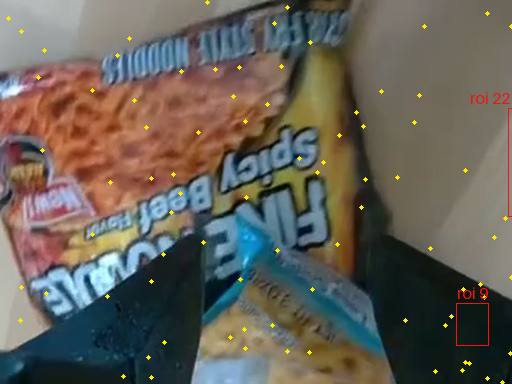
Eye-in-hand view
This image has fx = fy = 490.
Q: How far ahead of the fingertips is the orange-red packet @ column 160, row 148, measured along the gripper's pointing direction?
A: 4.0 cm
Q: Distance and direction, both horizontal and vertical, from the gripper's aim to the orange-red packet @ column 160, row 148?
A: 3.3 cm to the left, 1.1 cm up
